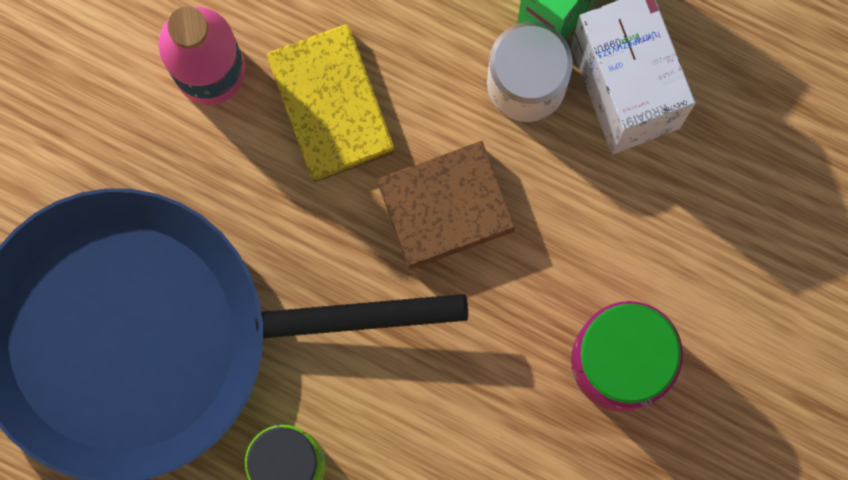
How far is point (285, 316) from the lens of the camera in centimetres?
253.9

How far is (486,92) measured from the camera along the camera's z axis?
102.42 inches

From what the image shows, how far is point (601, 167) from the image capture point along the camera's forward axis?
259.6 centimetres

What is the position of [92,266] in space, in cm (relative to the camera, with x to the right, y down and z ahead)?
(-27.4, 2.2, 258.6)

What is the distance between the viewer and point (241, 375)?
2555mm

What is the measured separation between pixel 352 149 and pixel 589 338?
0.264 m

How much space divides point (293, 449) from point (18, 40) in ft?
1.429

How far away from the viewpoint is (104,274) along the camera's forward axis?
101.79 inches

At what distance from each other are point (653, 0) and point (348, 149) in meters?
0.296

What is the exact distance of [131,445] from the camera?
2573 millimetres

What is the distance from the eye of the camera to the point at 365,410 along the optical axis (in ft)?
8.460

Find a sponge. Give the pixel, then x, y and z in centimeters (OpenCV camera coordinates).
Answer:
(330, 102), at (-7.7, -11.3, 257.2)

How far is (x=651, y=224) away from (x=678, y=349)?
0.163 metres

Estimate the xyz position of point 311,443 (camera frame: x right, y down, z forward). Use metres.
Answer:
(-0.088, 0.159, 2.451)

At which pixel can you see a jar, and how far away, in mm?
[626, 356], 2462 mm

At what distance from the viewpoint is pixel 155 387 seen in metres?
2.577
